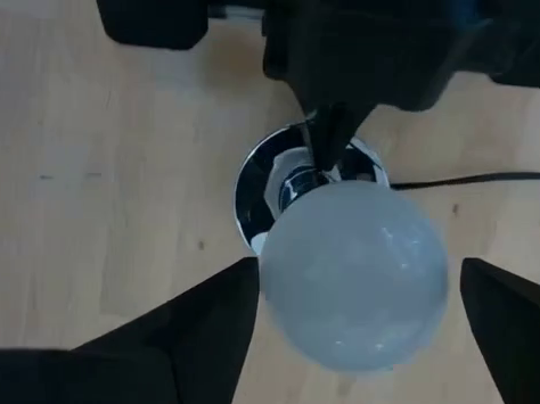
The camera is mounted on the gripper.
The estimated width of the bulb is 0.053 meters.
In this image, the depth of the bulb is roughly 0.101 meters.
